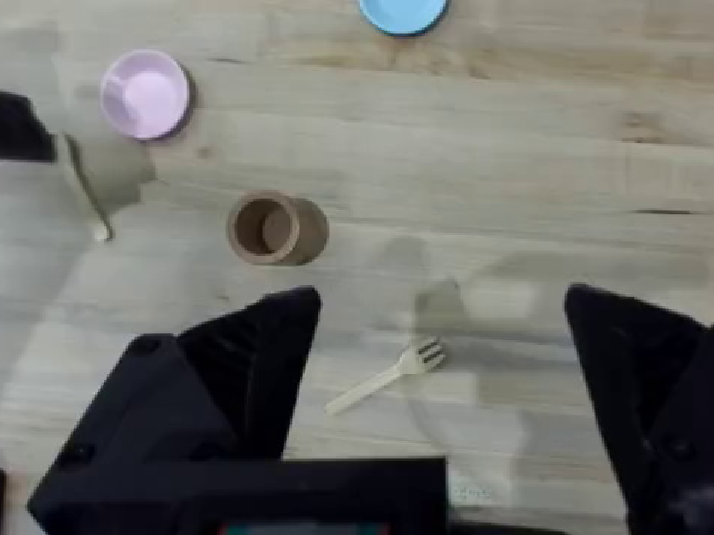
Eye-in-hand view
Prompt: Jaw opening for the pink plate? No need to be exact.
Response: 8 cm.

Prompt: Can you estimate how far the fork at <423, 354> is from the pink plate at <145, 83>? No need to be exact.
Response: 34 cm.

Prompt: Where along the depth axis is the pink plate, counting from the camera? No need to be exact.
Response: 48 cm.

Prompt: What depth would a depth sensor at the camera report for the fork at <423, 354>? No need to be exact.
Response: 46 cm.

